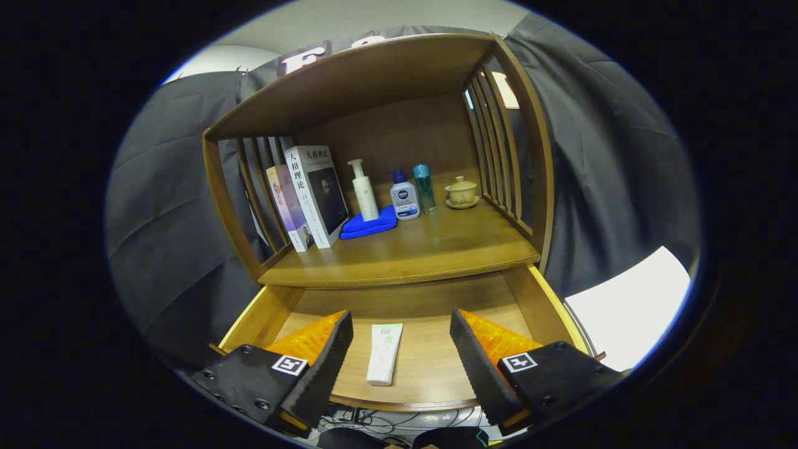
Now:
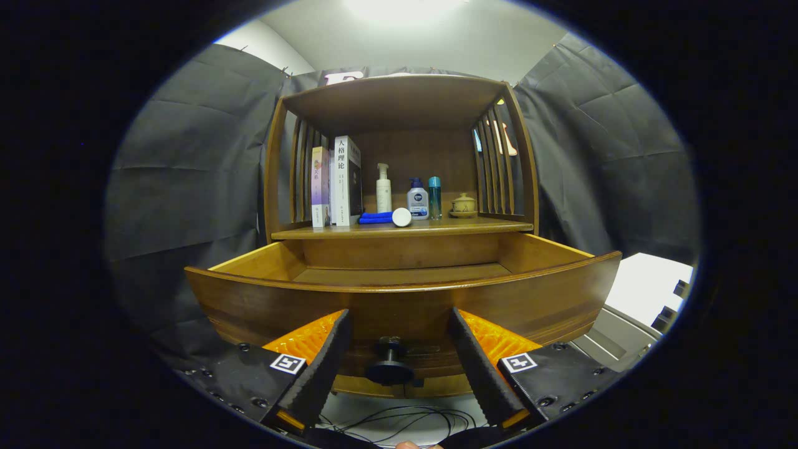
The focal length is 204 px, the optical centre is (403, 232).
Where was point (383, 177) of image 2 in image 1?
[359, 175]
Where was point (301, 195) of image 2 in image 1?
[273, 222]
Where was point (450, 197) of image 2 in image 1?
[445, 182]
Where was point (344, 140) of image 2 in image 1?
[294, 152]
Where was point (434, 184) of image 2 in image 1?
[421, 175]
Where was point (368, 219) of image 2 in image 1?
[351, 234]
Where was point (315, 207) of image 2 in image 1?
[291, 233]
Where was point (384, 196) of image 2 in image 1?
[365, 198]
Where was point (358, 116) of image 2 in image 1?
[306, 111]
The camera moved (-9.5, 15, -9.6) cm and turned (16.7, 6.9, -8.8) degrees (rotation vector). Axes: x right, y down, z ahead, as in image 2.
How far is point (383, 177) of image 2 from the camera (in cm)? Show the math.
Same point in image 1: (359, 175)
Lens distortion: too large to triangulate
Depth by eye ≈ 58.9 cm
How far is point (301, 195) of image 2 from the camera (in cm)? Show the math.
Same point in image 1: (273, 222)
Lens distortion: too large to triangulate
Depth by eye ≈ 49.3 cm
